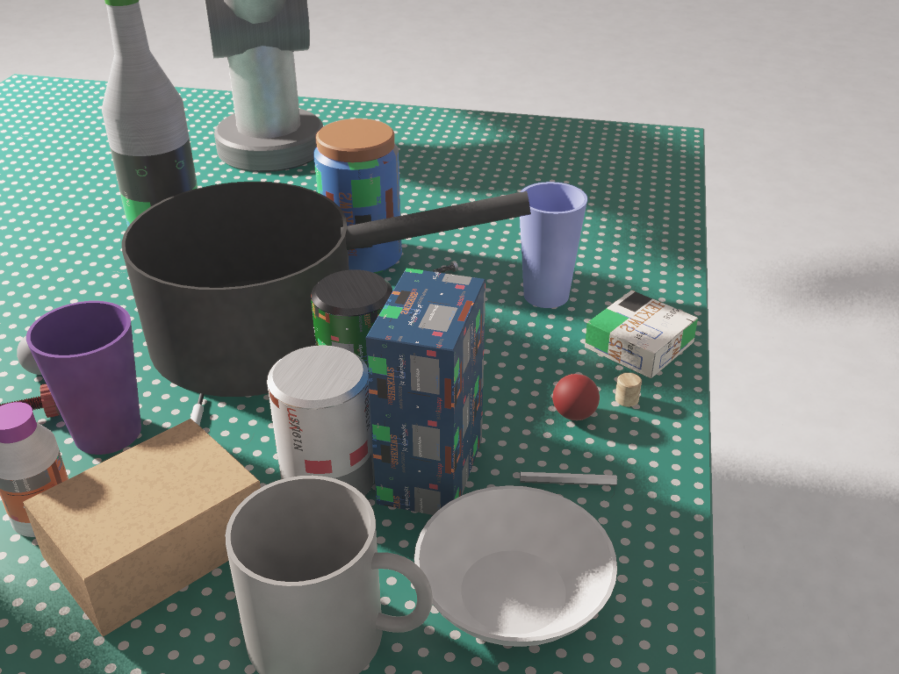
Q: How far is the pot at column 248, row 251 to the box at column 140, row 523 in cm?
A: 39.9
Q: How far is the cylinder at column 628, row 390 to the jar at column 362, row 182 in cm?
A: 33.6
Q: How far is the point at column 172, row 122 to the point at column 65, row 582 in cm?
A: 44.6
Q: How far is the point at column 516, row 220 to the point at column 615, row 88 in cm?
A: 271.9
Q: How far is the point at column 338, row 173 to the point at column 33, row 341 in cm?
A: 33.7
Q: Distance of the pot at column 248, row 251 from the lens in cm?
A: 98.1
